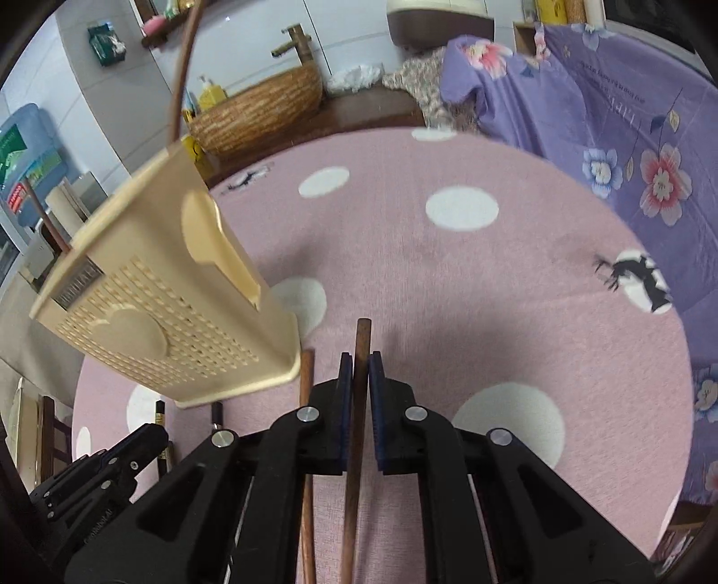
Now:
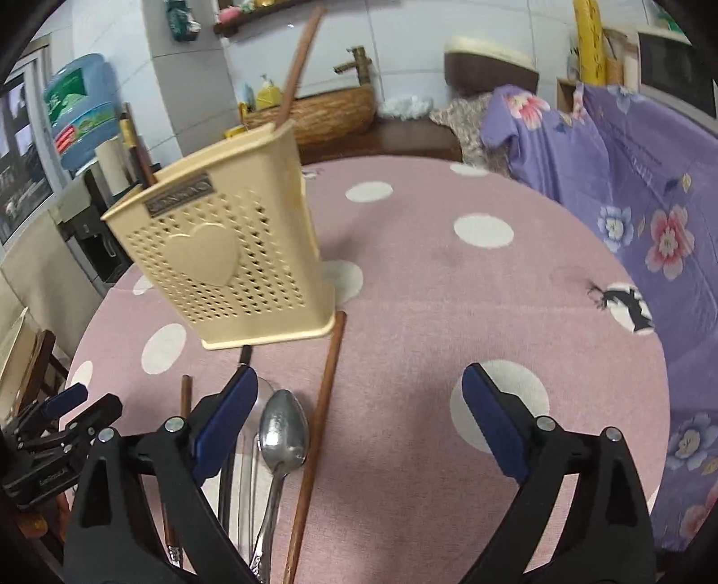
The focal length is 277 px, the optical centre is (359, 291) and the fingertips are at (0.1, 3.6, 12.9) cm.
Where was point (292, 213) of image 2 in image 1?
[196, 270]
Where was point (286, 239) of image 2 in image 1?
[202, 301]
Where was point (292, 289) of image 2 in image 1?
[236, 347]
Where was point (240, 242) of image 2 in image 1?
[155, 316]
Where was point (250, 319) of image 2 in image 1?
[208, 379]
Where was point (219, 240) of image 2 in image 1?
[135, 320]
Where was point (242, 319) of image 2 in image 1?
[200, 380]
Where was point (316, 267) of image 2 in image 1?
[257, 314]
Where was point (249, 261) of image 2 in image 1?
[176, 331]
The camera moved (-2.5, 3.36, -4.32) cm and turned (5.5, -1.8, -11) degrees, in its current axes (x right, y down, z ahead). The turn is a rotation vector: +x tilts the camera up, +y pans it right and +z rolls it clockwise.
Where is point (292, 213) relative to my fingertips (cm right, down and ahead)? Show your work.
Match in image 1: (196, 270)
Lens distortion: too large to triangulate
Depth ≈ 14.8 cm
Right of the camera ≈ -3.8 cm
Down from the camera ≈ -4.4 cm
Offset = (right, down, depth) - fingertips = (-3.8, -4.4, 14.8) - (0.1, 3.6, 12.9) = (-3.9, -8.0, 1.9) cm
Between the fingers? no
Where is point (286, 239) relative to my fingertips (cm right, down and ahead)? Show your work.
Match in image 1: (202, 301)
Lens distortion: too large to triangulate
Depth ≈ 15.6 cm
Right of the camera ≈ -4.3 cm
Down from the camera ≈ -3.0 cm
Offset = (right, down, depth) - fingertips = (-4.3, -3.0, 15.6) - (0.1, 3.6, 12.9) = (-4.4, -6.6, 2.7) cm
Between the fingers? no
